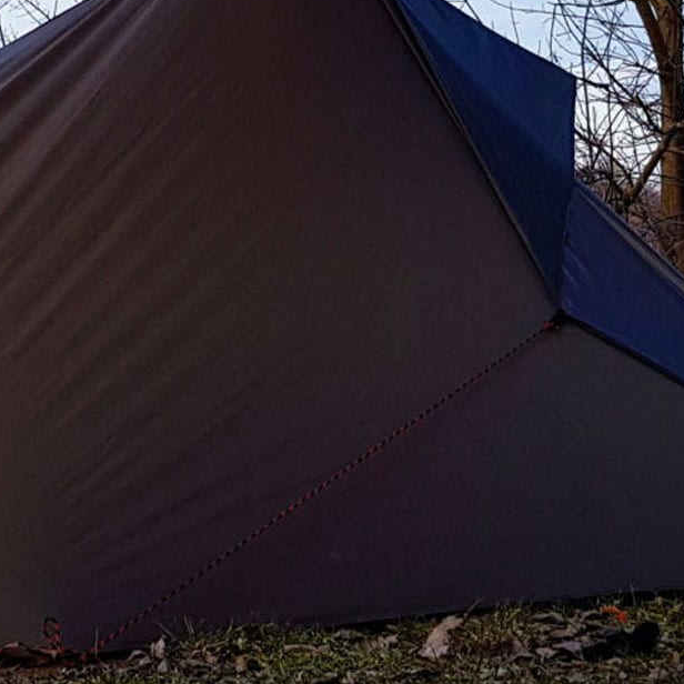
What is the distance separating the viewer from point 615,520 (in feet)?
10.7

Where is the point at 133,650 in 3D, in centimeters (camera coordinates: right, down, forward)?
(-37, 55, 290)

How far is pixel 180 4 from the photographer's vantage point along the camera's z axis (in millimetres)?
3459

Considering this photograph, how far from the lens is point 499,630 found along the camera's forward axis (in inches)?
118

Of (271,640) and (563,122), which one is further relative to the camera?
(563,122)

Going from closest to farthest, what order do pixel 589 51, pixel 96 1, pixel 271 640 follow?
pixel 271 640 < pixel 96 1 < pixel 589 51

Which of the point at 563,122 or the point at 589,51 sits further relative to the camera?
the point at 589,51

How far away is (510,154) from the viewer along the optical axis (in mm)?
3471

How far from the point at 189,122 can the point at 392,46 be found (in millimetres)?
472

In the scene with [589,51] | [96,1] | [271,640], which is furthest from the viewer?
[589,51]

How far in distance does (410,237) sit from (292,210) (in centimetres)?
25

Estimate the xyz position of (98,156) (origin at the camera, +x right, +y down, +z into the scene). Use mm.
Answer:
(-511, -389, 3313)

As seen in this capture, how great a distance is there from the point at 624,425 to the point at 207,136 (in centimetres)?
104

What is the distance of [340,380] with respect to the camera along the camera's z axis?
3.14m

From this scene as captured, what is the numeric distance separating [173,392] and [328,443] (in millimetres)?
313

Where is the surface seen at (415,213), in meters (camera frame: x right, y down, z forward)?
(0.15, -0.26, 3.28)

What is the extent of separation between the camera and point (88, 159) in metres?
3.31

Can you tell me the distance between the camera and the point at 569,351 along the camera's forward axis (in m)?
3.28

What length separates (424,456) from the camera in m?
3.14

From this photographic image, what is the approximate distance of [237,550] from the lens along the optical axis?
3030 mm

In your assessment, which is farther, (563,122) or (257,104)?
(563,122)

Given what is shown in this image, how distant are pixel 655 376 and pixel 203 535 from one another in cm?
100

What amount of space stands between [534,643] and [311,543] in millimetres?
450
